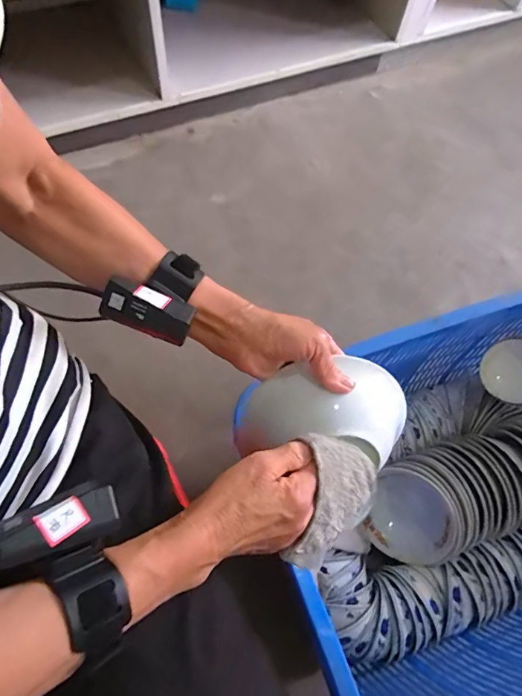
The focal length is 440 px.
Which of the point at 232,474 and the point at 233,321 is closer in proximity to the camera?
the point at 232,474

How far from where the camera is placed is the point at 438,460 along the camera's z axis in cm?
78.4

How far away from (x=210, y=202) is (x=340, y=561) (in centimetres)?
109.0

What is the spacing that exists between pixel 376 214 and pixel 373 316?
37.1cm

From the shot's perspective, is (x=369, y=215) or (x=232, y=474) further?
(x=369, y=215)

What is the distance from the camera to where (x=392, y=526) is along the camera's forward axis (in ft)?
2.682

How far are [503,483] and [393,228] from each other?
81.8 cm

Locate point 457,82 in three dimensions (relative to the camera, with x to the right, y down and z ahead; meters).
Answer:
(0.674, -0.915, 1.559)

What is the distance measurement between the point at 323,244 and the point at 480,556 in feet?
2.802

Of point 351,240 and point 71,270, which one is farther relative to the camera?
point 351,240

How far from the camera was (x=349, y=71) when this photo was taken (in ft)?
5.176

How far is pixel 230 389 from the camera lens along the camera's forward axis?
3.415 ft

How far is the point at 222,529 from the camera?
308mm

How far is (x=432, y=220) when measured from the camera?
1308 millimetres

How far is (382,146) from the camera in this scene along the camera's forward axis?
4.936ft

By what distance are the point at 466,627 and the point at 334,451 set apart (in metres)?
0.603

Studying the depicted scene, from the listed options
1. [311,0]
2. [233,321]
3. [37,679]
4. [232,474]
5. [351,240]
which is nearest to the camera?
[37,679]

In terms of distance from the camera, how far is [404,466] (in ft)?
2.583

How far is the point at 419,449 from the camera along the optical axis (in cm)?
85.7

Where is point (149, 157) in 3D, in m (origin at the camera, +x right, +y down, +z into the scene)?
(-0.351, -0.599, 1.384)

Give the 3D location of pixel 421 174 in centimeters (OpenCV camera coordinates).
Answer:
(51.0, -55.6, 143.9)

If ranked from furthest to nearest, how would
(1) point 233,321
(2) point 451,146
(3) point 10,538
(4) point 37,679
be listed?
(2) point 451,146, (1) point 233,321, (3) point 10,538, (4) point 37,679

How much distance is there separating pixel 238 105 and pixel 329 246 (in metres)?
0.611
